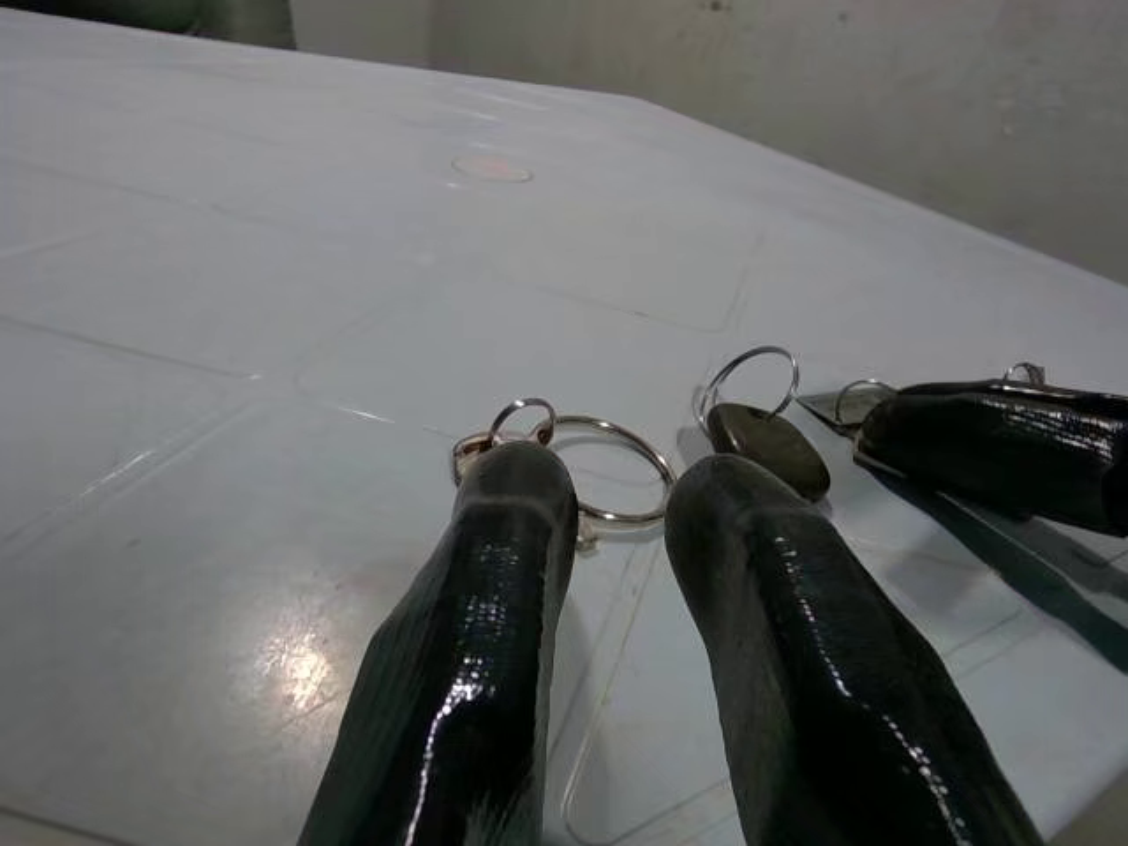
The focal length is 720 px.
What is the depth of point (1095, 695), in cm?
14.9
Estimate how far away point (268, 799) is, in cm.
10.0
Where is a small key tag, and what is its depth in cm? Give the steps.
Position in the image: (742, 430)
Opposite edges: (708, 412), (828, 476)
Span in pixels = sqrt((828 - 708)^2 + (476 - 412)^2) = 136 px
True span: about 3.6 cm
Distance from the camera = focal length * true span / span in pixels = 720 * 3.6 / 136 = 19.1 cm
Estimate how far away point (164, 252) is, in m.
0.24
